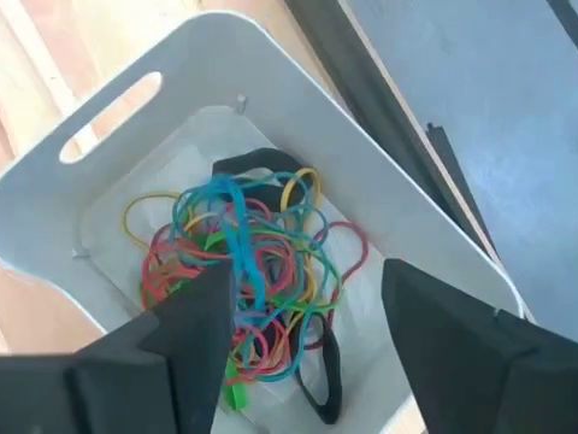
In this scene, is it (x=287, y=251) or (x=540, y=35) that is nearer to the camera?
(x=287, y=251)

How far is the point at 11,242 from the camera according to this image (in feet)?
0.468

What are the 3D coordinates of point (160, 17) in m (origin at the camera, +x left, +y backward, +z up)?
(0.080, -0.237, 0.125)

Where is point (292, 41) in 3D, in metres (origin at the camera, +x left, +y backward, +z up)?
(-0.002, -0.253, 0.114)

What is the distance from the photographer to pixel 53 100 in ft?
0.715

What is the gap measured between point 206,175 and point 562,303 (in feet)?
4.192

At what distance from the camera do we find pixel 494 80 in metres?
1.206

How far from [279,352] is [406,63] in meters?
1.144

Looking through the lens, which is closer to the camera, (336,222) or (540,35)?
(336,222)

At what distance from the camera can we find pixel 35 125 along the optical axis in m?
0.214

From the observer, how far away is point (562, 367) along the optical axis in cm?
5.6

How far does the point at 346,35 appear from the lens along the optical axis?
10.05 inches

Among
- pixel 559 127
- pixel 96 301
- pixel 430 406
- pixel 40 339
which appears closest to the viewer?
pixel 430 406

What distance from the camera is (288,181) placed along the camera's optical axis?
21.2cm

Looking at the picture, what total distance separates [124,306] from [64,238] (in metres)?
0.049

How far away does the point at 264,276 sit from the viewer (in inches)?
7.72

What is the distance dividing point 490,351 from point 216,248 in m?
0.152
